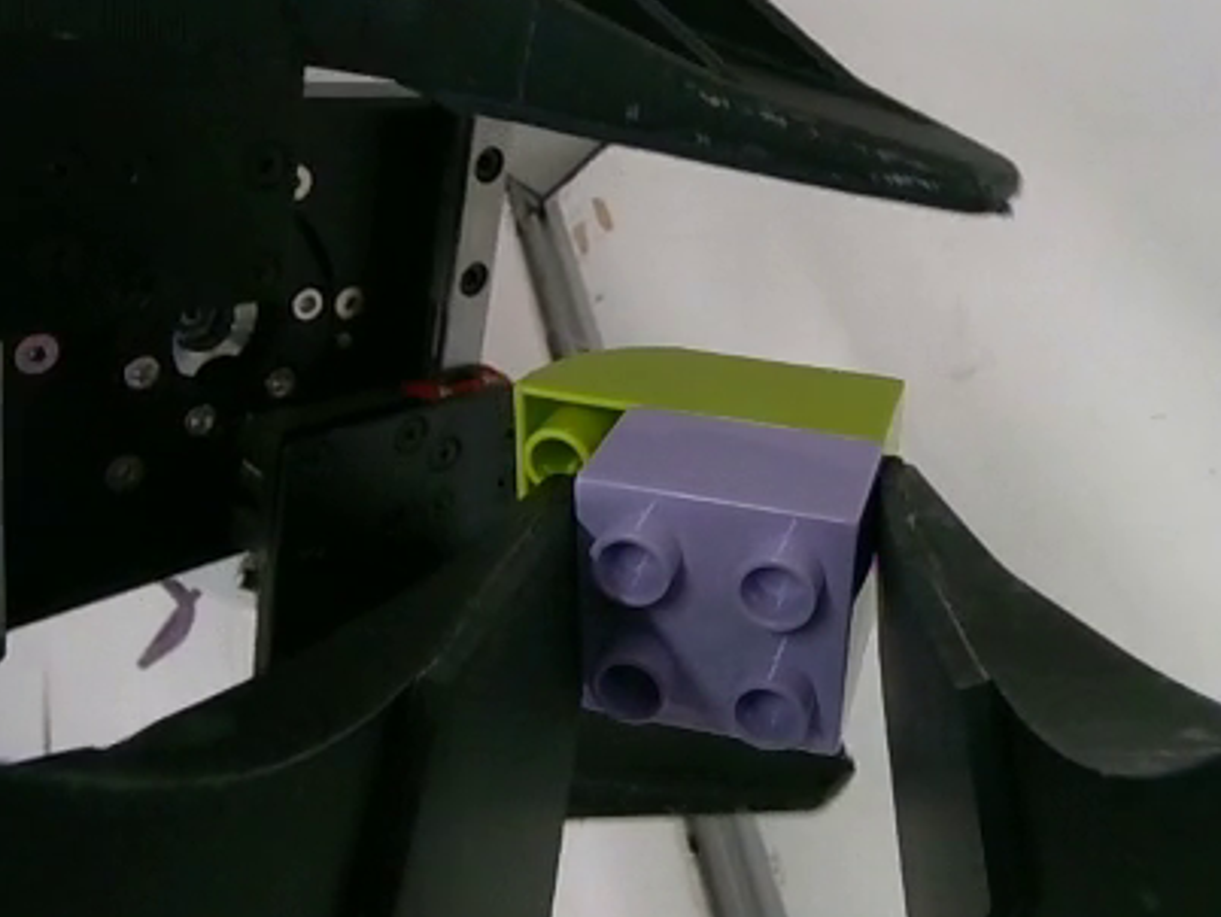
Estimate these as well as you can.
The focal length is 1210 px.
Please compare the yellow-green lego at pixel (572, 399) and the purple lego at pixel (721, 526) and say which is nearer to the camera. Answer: The purple lego.
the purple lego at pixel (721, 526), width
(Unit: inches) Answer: 1.1 in.
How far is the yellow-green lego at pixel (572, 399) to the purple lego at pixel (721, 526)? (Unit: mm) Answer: 35 mm.
